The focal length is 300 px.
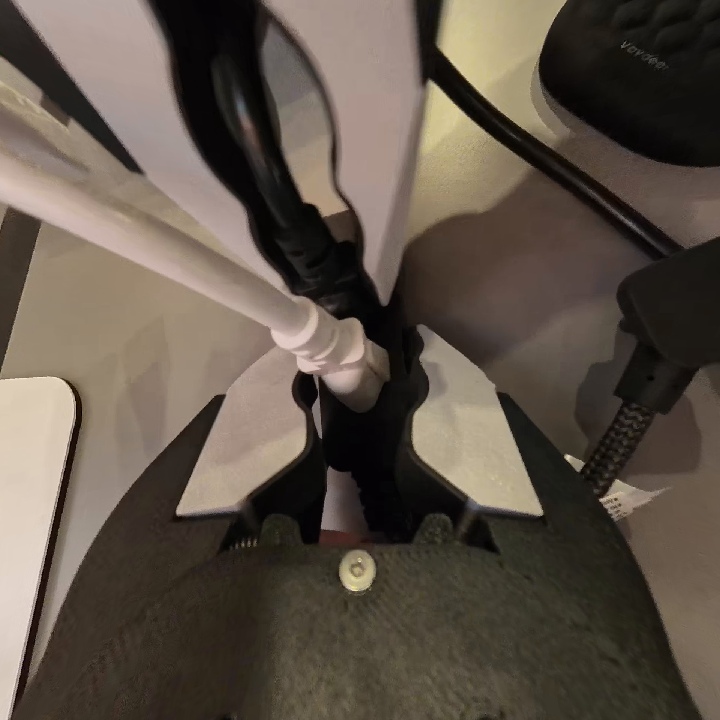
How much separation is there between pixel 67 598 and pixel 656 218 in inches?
8.78

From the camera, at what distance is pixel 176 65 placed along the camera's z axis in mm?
60

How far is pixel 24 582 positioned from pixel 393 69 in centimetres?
27.9

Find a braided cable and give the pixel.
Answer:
(615,440)

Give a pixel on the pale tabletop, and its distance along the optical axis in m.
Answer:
[117,331], 0.196 m

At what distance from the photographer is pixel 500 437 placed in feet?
0.25

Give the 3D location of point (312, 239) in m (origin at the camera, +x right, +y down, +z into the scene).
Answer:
(-0.014, -0.036, 0.089)

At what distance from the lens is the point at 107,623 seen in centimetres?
4.6

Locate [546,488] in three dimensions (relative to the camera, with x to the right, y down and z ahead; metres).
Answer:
(0.040, 0.028, 0.065)

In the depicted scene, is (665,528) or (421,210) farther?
(421,210)

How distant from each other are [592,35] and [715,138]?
0.07 m

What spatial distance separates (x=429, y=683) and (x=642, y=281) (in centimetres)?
11.8

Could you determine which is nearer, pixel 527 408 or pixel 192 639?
pixel 192 639

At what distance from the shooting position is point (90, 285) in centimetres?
21.2

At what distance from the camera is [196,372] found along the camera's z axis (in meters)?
0.17

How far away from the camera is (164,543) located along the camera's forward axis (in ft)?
0.18

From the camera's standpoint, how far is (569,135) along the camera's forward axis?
0.15 meters

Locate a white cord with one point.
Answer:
[128, 233]

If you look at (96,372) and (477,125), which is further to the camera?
(96,372)

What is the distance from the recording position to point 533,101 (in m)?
0.16
